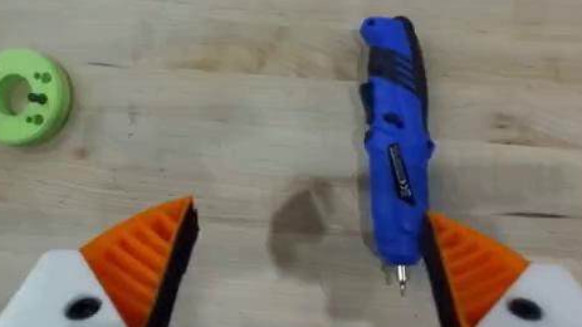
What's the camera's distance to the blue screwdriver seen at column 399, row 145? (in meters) From the viewpoint of this photo, the blue screwdriver seen at column 399, row 145 is 0.362 m away.
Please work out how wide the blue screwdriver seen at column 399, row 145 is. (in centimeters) The blue screwdriver seen at column 399, row 145 is approximately 5.1 cm in width.
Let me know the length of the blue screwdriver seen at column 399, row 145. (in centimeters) The physical length of the blue screwdriver seen at column 399, row 145 comes to roughly 20.1 cm.
